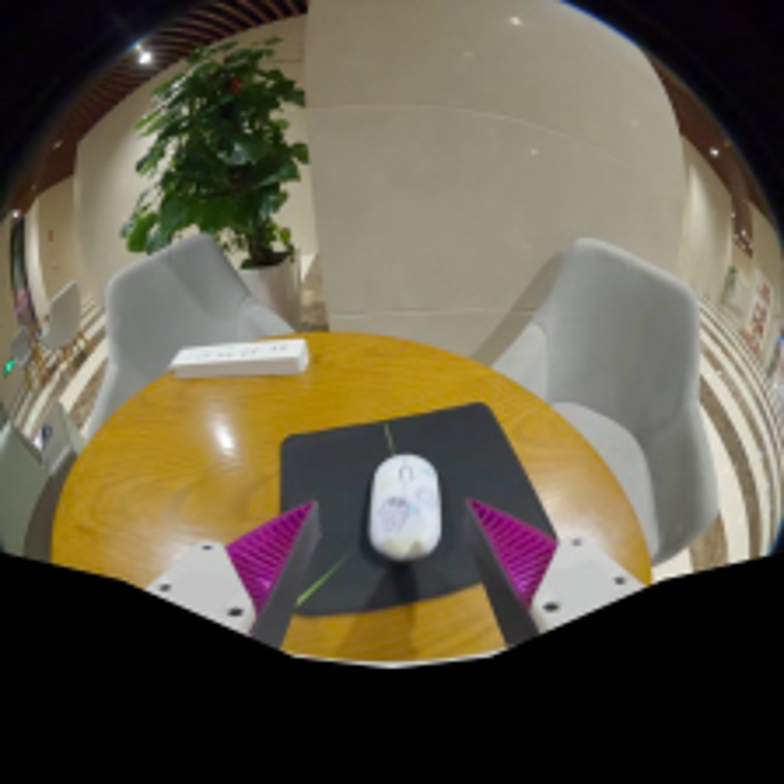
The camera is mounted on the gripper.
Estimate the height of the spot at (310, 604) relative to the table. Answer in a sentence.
Its height is 0.0 inches.
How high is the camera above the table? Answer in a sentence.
It's 10.4 inches up.
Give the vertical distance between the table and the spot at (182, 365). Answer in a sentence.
Its height is 0.9 inches.
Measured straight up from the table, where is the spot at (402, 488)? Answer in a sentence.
It's 1.1 inches up.
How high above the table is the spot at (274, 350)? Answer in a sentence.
Its height is 1.1 inches.
